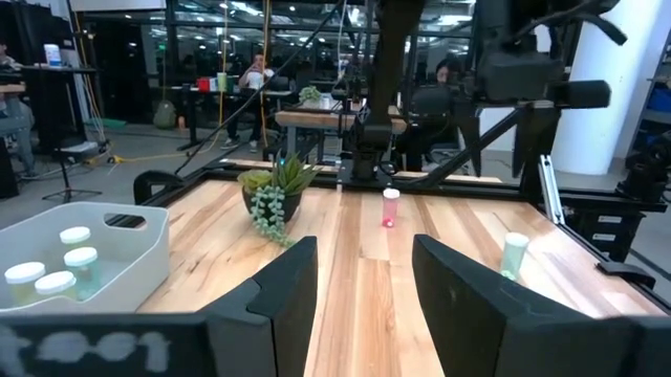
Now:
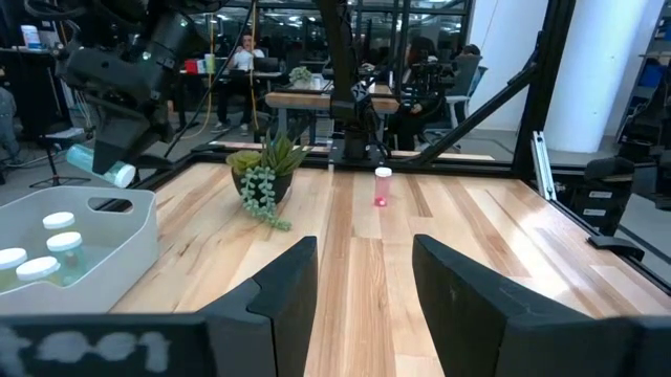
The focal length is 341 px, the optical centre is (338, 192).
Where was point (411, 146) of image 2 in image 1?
[419, 165]
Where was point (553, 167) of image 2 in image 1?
[560, 190]
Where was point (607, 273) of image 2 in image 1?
[617, 301]
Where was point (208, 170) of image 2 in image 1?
[218, 187]
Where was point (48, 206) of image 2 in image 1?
[66, 221]
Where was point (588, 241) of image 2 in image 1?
[597, 267]
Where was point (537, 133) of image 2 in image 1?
[544, 157]
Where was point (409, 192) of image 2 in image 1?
[417, 213]
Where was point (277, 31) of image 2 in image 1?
[287, 52]
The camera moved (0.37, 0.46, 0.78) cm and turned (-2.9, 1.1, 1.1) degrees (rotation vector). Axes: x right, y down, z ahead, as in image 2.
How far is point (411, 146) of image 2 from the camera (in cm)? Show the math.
Same point in image 1: (419, 165)
Lens distortion: small
With the camera's turn undone = (419, 165) rotated by (2.9, -1.1, -1.1) degrees = (412, 146)
Parallax in x = 412 - 411 = 1 px, too small to triangulate
Estimated depth ≈ 257.3 cm
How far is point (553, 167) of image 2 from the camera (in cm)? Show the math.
Same point in image 1: (560, 190)
Lens distortion: small
With the camera's turn undone = (560, 190) rotated by (2.9, -1.1, -1.1) degrees = (551, 169)
Parallax in x = 551 - 553 = -2 px, too small to triangulate
Estimated depth ≈ 73.6 cm
